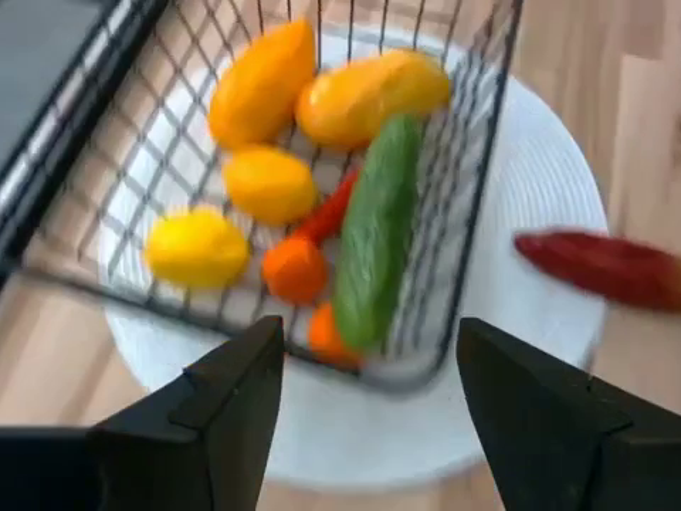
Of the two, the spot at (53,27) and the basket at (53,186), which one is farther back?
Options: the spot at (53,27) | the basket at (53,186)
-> the spot at (53,27)
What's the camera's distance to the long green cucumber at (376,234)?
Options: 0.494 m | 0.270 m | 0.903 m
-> 0.270 m
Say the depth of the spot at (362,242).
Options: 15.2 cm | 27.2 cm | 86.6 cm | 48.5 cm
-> 27.2 cm
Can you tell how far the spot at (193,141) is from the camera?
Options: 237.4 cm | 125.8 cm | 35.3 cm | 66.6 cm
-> 35.3 cm
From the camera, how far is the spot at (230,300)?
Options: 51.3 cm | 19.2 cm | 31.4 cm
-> 31.4 cm
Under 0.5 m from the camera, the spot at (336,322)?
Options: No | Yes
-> Yes
